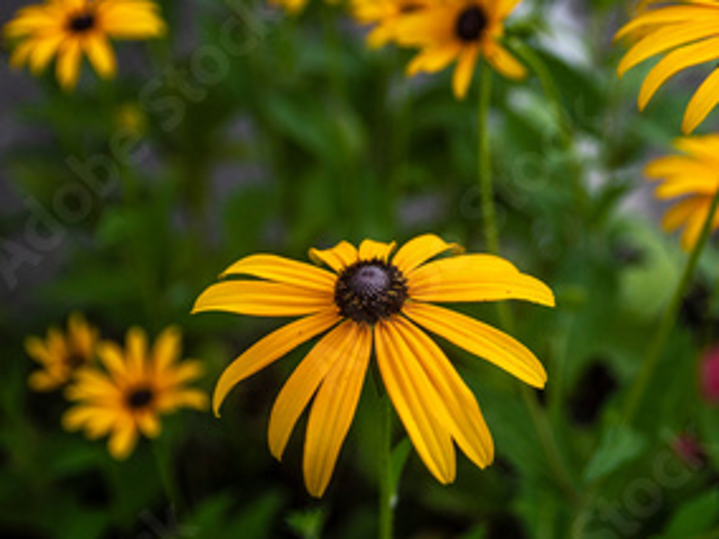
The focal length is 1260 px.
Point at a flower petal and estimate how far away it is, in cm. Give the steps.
Pixel: (335, 408)
Endpoints: (310, 492), (363, 325)
Size in the image = √((363 − 310)² + (492 − 325)²) = 175 px
Actual size ≈ 3.6 cm
Distance = focal length × actual size ÷ size in the image = 1260 × 3.6 ÷ 175 = 25.9 cm
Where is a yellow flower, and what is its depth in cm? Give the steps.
Pixel: (383, 330)
Endpoints: (193, 309), (537, 360)
Size in the image = √((537 − 193)² + (360 − 309)²) = 348 px
Actual size ≈ 7.5 cm
Distance = focal length × actual size ÷ size in the image = 1260 × 7.5 ÷ 348 = 27.2 cm
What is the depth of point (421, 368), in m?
0.27
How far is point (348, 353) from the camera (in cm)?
26.6
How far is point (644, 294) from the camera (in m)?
0.62
